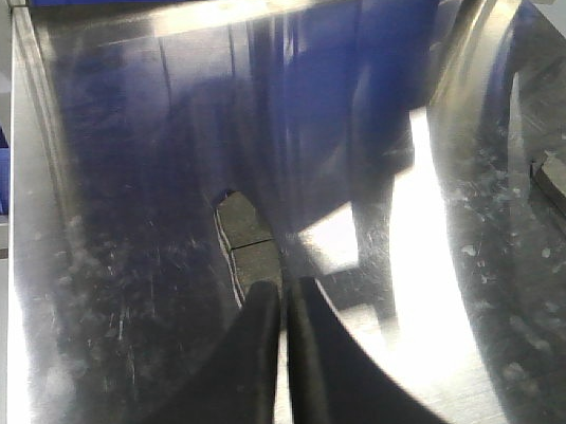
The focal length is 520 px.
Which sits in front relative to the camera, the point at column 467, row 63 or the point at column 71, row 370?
point at column 71, row 370

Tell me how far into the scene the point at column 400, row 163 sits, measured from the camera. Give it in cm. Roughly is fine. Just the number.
46

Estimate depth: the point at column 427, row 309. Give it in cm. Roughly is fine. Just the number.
38

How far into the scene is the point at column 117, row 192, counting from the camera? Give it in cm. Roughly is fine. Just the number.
40

